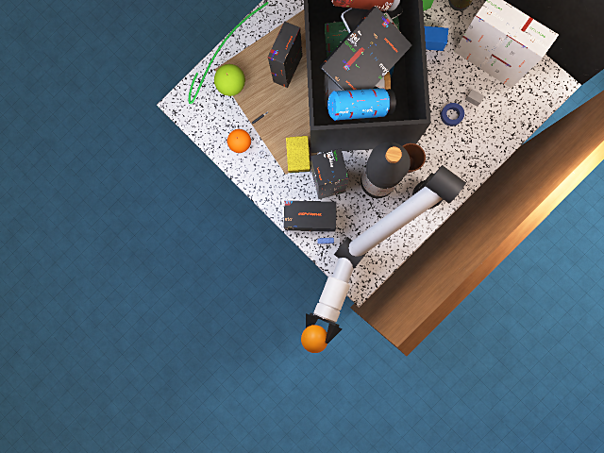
(1) The box at (310, 215) and the surface at (170, 170): which one is nearer to the camera?
Solution: Should be the box at (310, 215).
(2) The surface at (431, 420) and the surface at (502, 50): which one is nearer to the camera?
Solution: Should be the surface at (502, 50).
(3) The surface at (397, 43) and the surface at (70, 202): which one is nearer to the camera?
Solution: Should be the surface at (397, 43).
(4) How much distance separates the camera from the surface at (365, 96) (cm)?
Solution: Close to 125 cm.
(5) Checking: how far is the surface at (282, 72) from my camera right now (cm)?
Solution: Estimated at 138 cm.
(6) Please compute the straight-line distance between the box at (310, 215) and the surface at (431, 420). Measure in cm.
Solution: 124 cm or so.
(7) What's the as-the-crow-flies distance from the surface at (70, 202) to the surface at (365, 96) (cm)?
Solution: ~157 cm
(8) How far is the surface at (502, 50) located from the surface at (282, 72) (cm)?
Solution: Straight line: 51 cm.
